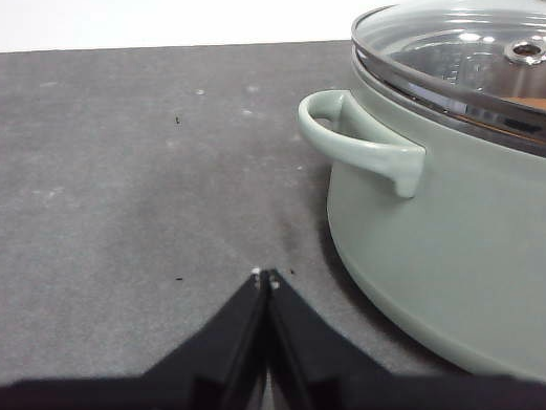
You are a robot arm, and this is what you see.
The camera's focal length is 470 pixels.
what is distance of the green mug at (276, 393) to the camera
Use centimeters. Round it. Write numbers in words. can't see any green mug
